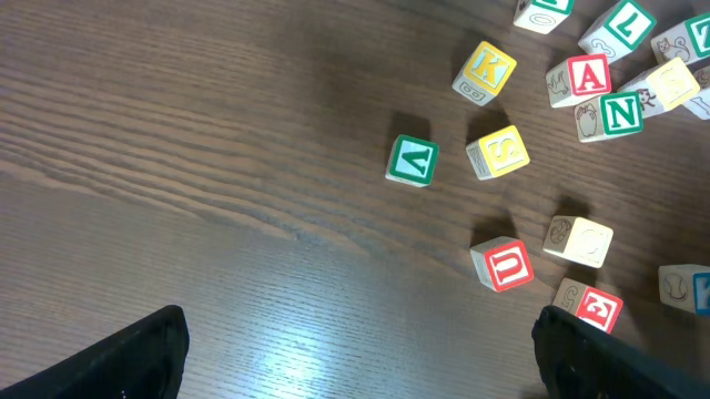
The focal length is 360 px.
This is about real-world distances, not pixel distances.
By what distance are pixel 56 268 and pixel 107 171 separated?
8.7cm

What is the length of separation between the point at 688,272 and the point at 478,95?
20.3cm

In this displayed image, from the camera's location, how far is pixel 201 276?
28.3 cm

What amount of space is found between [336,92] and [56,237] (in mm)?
250

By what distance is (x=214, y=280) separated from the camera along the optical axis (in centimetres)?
28.3

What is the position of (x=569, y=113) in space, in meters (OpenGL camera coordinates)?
(0.172, 0.071, -0.291)

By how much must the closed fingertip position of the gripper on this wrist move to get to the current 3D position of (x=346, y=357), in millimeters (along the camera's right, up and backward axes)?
(-8, -90, -188)

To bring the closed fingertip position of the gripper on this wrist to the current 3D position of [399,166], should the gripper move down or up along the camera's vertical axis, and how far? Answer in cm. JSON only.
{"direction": "up", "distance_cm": 5.8}

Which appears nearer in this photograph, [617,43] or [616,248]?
[617,43]

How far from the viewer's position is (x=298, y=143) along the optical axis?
0.939ft

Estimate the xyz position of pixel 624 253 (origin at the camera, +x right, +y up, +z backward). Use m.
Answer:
(0.216, -0.043, -0.289)

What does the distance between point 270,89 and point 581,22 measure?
260 millimetres

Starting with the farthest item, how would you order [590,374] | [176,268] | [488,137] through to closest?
[176,268] > [488,137] > [590,374]

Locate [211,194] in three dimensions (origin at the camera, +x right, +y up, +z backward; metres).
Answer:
(-0.116, 0.005, -0.284)

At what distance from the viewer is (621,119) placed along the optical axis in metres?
0.260

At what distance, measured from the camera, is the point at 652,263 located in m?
0.289

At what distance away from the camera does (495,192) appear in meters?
0.288

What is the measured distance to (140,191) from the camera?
0.928 ft

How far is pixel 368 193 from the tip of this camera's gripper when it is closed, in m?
0.195

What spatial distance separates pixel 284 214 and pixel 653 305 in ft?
1.006

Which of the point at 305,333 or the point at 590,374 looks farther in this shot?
the point at 305,333

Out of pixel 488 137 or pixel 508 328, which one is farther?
pixel 508 328

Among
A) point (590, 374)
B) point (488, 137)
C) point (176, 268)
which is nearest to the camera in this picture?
point (590, 374)

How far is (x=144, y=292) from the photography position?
0.924 ft

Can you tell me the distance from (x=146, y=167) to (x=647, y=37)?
1.373ft

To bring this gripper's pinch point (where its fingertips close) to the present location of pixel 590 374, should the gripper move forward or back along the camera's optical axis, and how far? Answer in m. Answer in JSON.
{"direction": "back", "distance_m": 0.020}

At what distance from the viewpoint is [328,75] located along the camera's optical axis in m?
0.288
